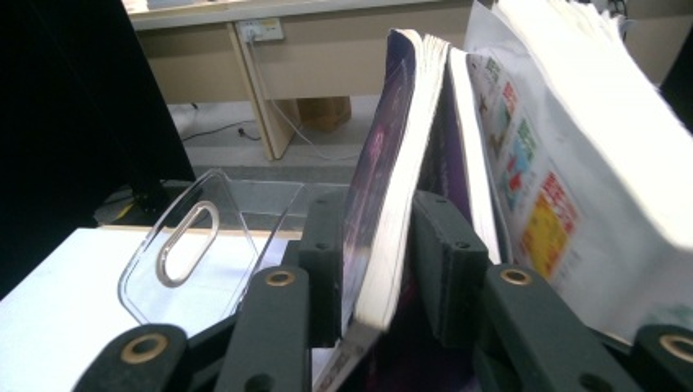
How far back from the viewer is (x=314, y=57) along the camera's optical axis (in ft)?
4.767

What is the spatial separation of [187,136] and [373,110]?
1.129m

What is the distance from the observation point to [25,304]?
41.5 centimetres

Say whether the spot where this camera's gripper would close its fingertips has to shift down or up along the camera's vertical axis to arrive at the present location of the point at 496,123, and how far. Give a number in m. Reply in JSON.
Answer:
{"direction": "up", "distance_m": 0.037}

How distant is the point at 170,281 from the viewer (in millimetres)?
272

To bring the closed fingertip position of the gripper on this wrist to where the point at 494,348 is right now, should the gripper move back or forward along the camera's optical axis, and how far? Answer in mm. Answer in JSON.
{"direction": "back", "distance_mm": 44}

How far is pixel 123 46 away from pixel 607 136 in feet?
4.583

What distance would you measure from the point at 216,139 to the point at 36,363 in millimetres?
1832

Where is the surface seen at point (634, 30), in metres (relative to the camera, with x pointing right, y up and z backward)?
(0.955, 0.552, -1.169)

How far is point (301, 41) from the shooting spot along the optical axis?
1.413 m

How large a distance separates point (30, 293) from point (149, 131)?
1048 mm

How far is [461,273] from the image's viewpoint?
0.073 metres

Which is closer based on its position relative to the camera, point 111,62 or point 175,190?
point 111,62

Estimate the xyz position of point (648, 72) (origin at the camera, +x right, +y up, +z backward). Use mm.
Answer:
(1066, 439, -1247)

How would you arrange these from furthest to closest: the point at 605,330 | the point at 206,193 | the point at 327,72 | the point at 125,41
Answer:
1. the point at 327,72
2. the point at 125,41
3. the point at 206,193
4. the point at 605,330

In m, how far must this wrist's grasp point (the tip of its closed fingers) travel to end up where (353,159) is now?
1.635

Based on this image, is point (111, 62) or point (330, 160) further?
point (330, 160)

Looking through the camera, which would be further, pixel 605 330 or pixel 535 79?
pixel 535 79

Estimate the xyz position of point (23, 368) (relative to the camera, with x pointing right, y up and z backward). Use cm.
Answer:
(-32.0, -17.0, -35.1)

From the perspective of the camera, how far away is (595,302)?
6.4 centimetres

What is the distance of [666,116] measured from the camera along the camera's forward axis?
0.085 meters

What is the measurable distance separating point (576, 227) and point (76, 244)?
59.3 cm

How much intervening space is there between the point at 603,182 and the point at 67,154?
65.21 inches

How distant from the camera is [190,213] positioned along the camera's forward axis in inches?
11.43

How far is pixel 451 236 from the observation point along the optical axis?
0.253ft

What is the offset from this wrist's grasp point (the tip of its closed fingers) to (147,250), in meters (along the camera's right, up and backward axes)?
(-0.150, -0.032, -0.139)

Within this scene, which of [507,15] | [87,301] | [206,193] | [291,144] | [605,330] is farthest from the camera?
[291,144]
